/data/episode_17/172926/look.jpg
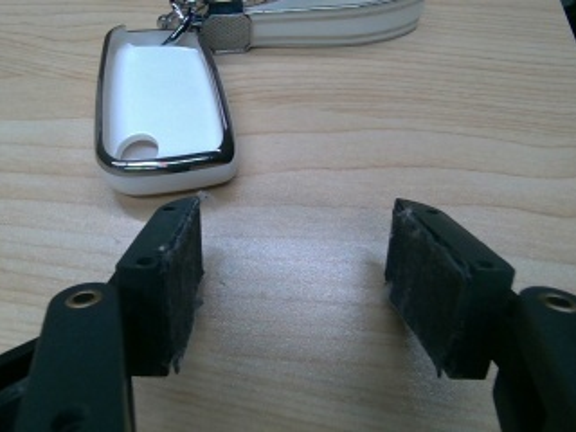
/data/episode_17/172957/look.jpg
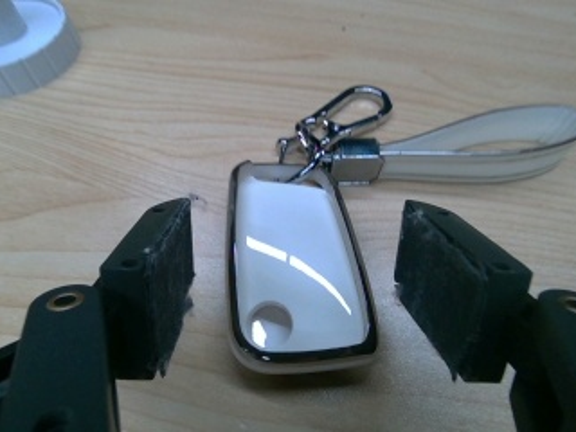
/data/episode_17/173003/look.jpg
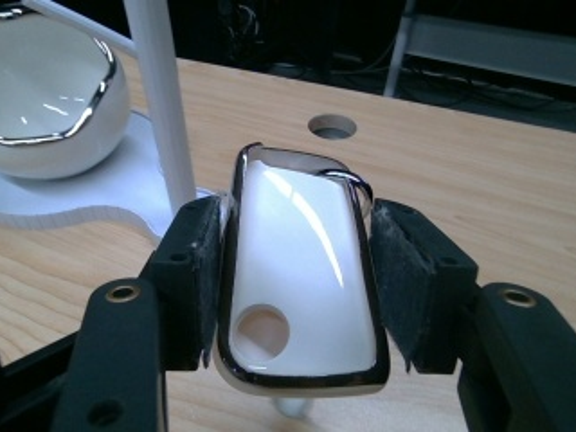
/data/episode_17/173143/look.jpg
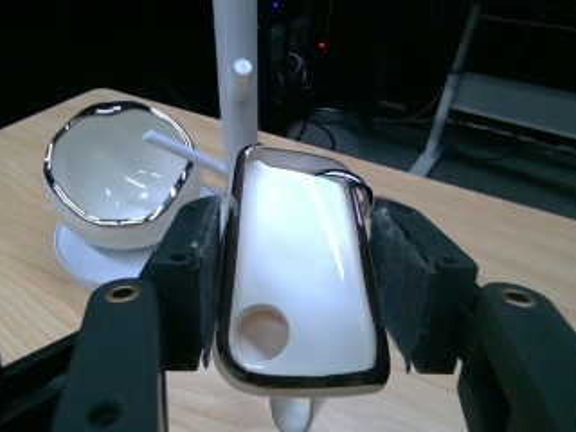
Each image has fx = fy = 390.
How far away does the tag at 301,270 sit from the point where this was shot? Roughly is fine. 8 centimetres
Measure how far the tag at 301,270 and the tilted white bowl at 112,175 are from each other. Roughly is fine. 34 centimetres
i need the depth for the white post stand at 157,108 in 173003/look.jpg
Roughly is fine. 20 centimetres
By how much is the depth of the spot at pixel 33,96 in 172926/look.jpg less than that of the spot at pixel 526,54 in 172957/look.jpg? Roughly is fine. 5 centimetres
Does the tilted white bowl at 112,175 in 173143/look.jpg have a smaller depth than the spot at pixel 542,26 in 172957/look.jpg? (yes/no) no
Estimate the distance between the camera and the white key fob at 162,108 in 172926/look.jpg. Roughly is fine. 12 centimetres
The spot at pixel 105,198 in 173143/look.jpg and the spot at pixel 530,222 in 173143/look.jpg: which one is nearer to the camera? the spot at pixel 105,198 in 173143/look.jpg
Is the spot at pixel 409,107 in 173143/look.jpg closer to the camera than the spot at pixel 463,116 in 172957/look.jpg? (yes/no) no
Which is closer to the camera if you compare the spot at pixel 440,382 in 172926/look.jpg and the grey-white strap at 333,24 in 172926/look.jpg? the spot at pixel 440,382 in 172926/look.jpg
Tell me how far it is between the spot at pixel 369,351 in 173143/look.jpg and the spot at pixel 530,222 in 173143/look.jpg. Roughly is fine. 43 centimetres
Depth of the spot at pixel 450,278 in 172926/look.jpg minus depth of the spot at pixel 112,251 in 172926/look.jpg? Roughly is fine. -4 centimetres
